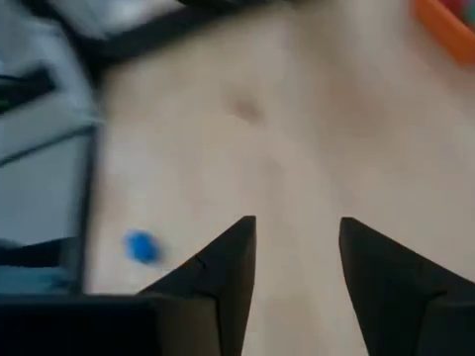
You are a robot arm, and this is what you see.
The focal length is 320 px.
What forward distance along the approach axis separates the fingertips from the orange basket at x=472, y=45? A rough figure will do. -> 23 cm ahead.
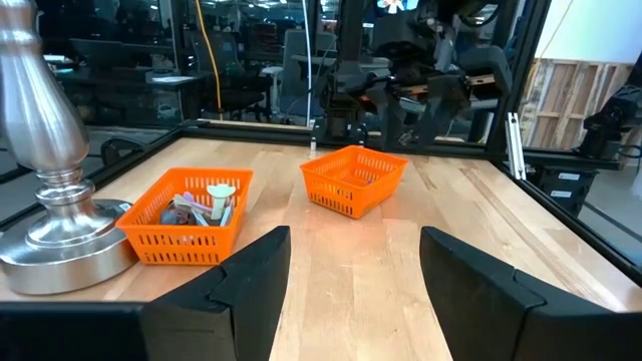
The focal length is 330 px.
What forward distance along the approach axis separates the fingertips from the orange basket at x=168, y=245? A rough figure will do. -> 19 cm ahead.
